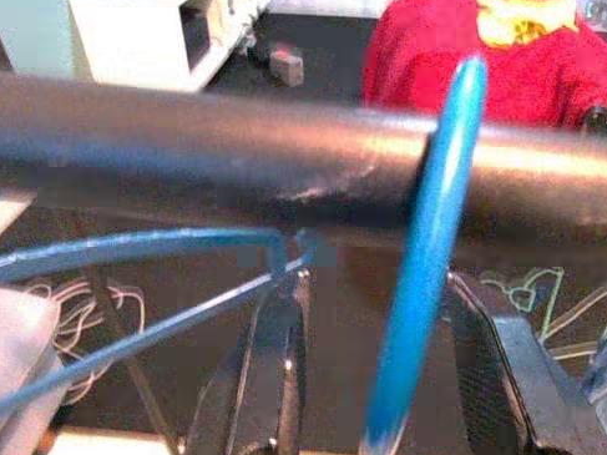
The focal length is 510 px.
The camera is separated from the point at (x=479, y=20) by 127.9 centimetres.
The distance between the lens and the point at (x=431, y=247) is 6.8 centimetres.
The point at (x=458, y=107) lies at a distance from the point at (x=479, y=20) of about 139.1 centimetres.
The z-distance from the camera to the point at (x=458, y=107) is 7.1 centimetres.
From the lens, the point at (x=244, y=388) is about 7.3 centimetres away.
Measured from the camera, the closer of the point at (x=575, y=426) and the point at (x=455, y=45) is the point at (x=575, y=426).
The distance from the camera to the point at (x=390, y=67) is 130.3 centimetres.
